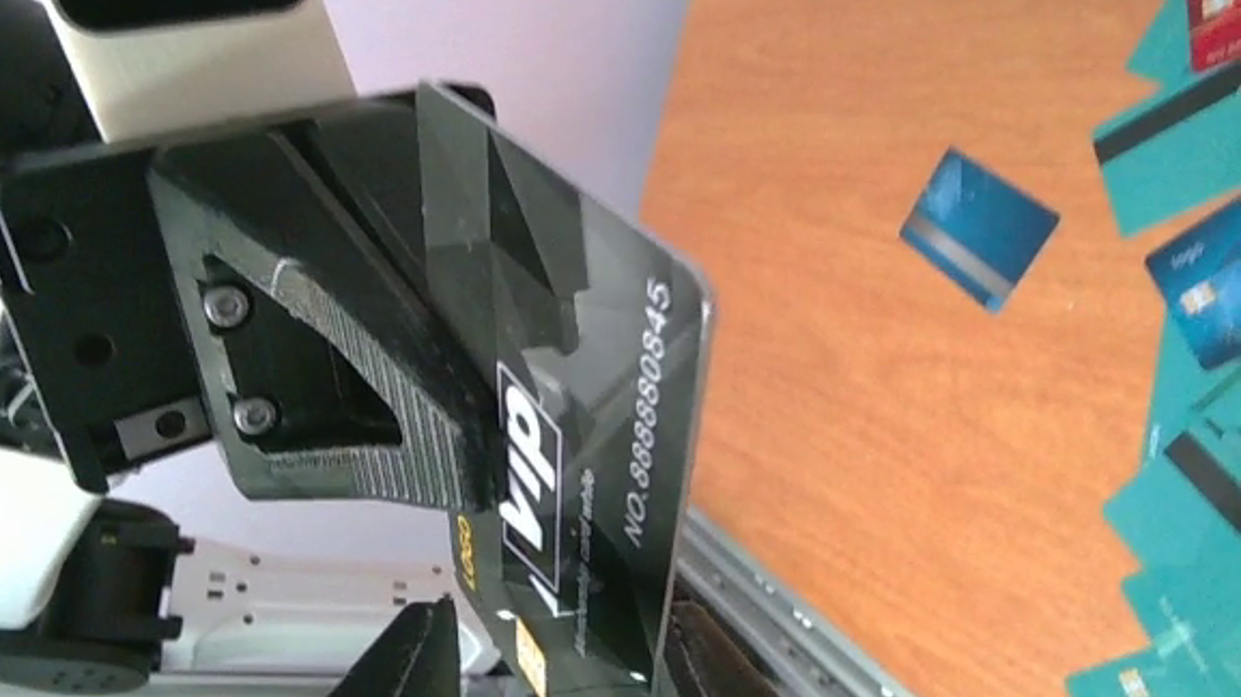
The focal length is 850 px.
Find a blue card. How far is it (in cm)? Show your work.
Pixel: (971, 224)
Edges: (947, 272), (1004, 184)
Size in the image = √((1004 - 947)² + (272 - 184)²) = 105 px
Real size ≈ 5.0 cm
Depth = focal length × real size / size in the image = 850 × 5.0 / 105 = 40.5 cm
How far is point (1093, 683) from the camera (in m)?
0.333
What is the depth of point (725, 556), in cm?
57.7
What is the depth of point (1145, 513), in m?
0.324
